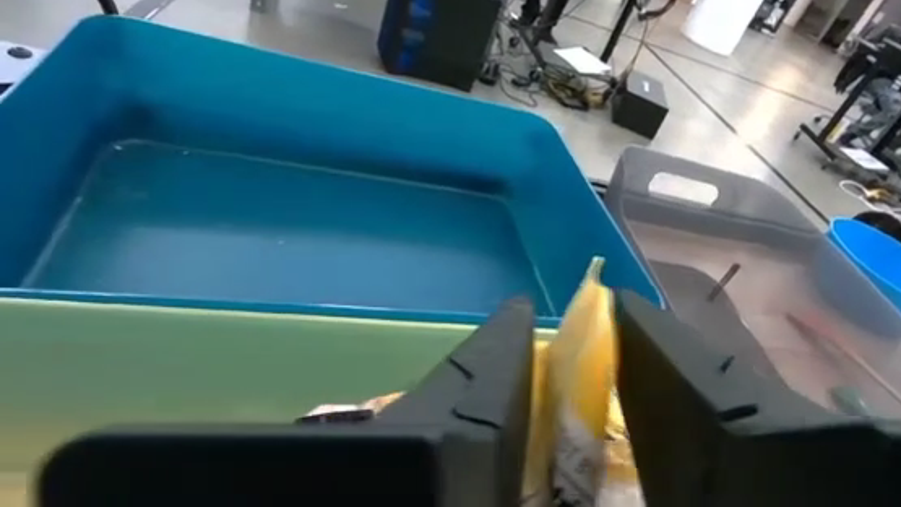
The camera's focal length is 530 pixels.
- In this image, how far are the gripper's fingertips from the yellow snack bag at (575, 361) (centimetres)?
- Around 1.9 centimetres.
